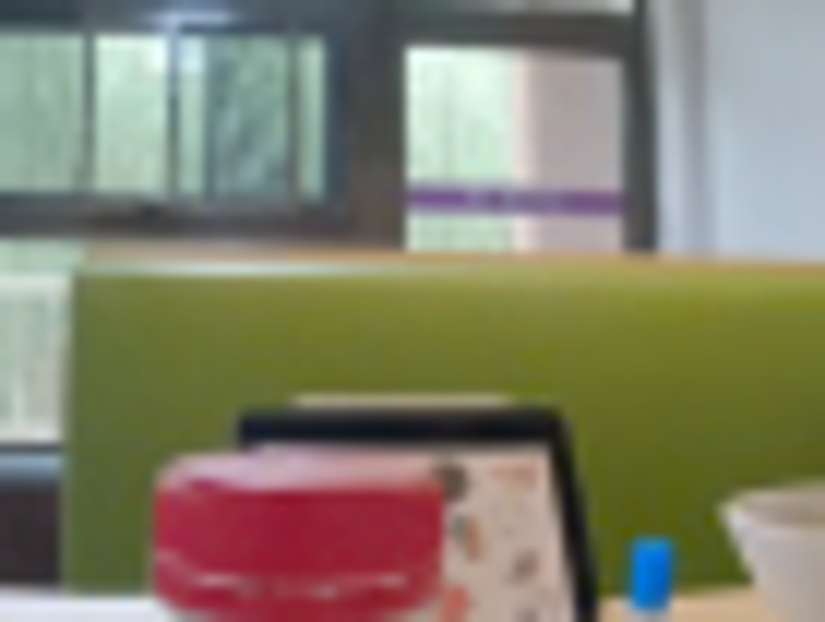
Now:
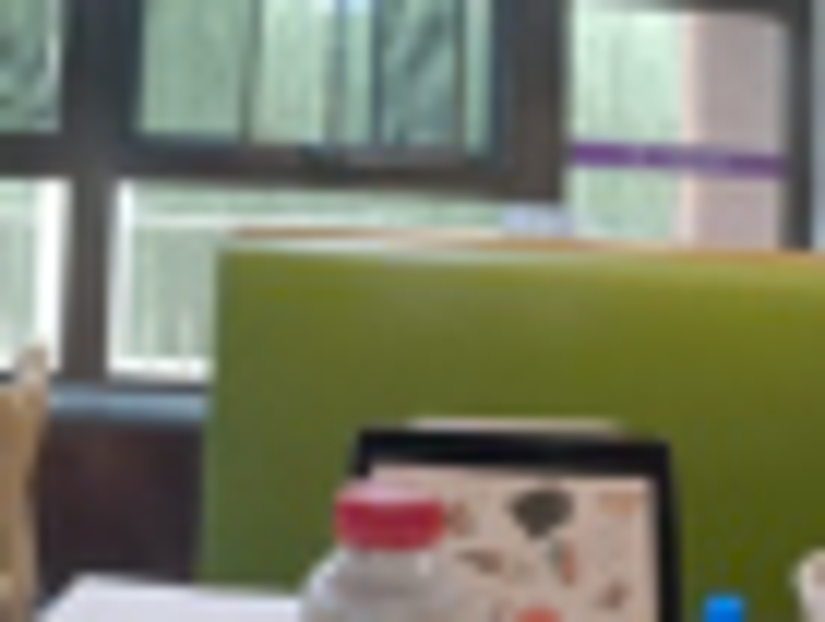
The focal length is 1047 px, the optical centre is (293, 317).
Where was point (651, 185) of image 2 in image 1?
[485, 229]
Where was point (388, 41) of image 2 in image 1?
[222, 92]
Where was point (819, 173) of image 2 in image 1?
[659, 206]
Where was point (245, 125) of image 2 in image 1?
[79, 180]
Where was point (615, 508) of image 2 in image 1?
[514, 481]
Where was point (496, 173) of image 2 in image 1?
[332, 220]
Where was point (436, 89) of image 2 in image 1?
[270, 140]
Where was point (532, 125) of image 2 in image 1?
[368, 171]
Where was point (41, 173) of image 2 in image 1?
out of view
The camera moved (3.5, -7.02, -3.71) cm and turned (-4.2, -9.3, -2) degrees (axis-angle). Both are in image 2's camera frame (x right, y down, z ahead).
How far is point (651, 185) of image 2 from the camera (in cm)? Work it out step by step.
Match in image 1: (485, 229)
Lens distortion: too large to triangulate
Depth by eye ≈ 304.5 cm
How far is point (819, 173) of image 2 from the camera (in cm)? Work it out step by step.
Match in image 1: (659, 206)
Lens distortion: too large to triangulate
Depth by eye ≈ 298.0 cm
